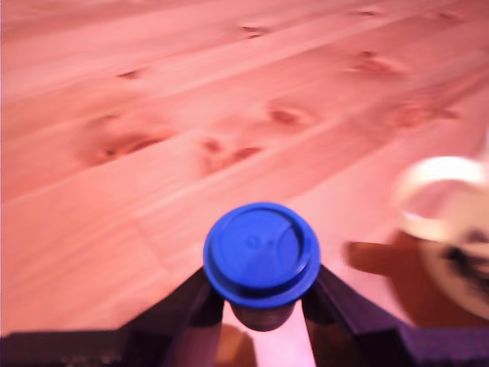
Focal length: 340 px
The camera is 6.8 inches above the table.
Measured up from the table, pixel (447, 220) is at 1.4 inches.
